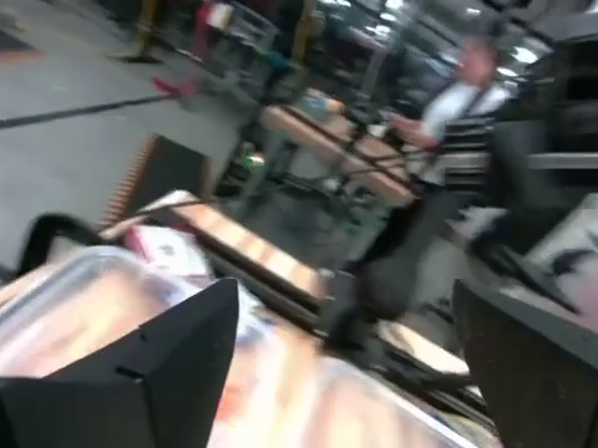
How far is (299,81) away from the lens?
13.142 ft

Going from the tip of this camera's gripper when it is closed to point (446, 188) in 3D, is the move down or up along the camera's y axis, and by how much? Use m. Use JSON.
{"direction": "up", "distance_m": 0.048}

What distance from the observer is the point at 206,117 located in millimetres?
3805

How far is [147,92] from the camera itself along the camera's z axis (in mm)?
3519

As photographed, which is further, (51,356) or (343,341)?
(343,341)

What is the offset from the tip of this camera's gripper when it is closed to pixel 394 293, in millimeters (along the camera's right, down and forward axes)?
(128, 82, 485)

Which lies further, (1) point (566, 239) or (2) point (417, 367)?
(1) point (566, 239)

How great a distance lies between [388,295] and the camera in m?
0.593

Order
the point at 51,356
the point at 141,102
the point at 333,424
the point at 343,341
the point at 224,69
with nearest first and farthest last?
the point at 51,356 < the point at 333,424 < the point at 343,341 < the point at 141,102 < the point at 224,69

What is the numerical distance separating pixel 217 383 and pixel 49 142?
99.21 inches

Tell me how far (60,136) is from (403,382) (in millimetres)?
2353

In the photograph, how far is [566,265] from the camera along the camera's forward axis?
2.691m

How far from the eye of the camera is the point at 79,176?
208.0cm

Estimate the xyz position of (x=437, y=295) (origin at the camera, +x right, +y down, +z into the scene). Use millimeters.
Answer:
(1142, 589, 3276)

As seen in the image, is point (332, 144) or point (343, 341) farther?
point (332, 144)

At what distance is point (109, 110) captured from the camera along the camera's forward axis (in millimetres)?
2872

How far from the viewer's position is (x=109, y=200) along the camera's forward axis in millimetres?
2031

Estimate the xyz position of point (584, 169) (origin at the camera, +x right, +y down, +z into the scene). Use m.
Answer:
(0.192, -0.036, 0.264)

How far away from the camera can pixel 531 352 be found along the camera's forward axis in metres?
0.073

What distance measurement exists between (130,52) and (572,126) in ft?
14.523

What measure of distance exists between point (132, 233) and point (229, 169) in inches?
80.52

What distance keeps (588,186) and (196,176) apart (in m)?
2.635

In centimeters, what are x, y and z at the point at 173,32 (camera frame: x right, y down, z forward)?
(-127.7, -195.3, 414.2)

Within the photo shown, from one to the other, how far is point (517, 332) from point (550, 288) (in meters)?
2.844

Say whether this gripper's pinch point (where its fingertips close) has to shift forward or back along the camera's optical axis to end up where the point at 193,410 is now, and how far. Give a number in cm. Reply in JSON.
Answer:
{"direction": "back", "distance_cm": 3.3}

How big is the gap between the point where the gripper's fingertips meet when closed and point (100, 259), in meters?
0.281

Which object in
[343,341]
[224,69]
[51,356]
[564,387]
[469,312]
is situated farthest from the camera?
[224,69]
